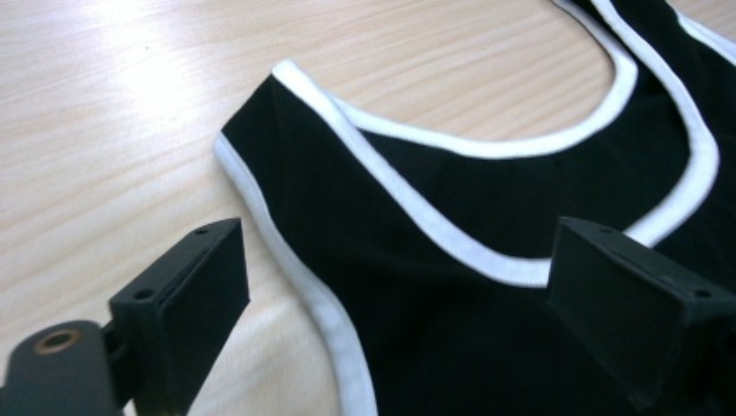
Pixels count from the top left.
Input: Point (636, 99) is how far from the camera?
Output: It's roughly 0.198 m from the lens.
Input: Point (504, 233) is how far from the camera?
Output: It's roughly 0.156 m from the lens.
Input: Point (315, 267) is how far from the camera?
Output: It's roughly 0.140 m from the lens.
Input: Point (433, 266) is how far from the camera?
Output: It's roughly 0.145 m from the lens.
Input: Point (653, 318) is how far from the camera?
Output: It's roughly 0.066 m from the lens.
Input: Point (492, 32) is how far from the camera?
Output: It's roughly 0.226 m from the lens.
